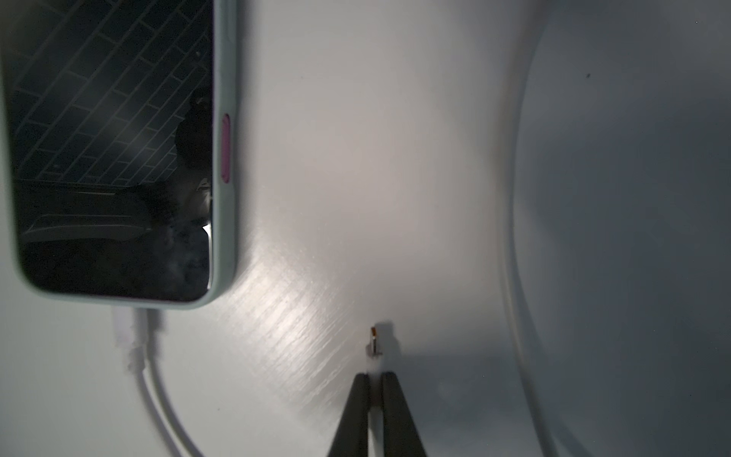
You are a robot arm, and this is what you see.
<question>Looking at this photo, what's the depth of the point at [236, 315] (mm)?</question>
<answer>The point at [236, 315] sits about 99 millimetres away.</answer>
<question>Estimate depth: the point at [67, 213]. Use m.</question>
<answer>It's 0.089 metres away.</answer>
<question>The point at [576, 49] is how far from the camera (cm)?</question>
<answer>8.9 centimetres or so.</answer>
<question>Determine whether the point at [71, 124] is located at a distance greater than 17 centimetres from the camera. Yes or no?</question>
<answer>no</answer>
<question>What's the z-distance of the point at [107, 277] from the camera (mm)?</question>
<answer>It's 92 millimetres away.</answer>
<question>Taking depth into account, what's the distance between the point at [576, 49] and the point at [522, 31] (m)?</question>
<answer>Approximately 0.020 metres.</answer>
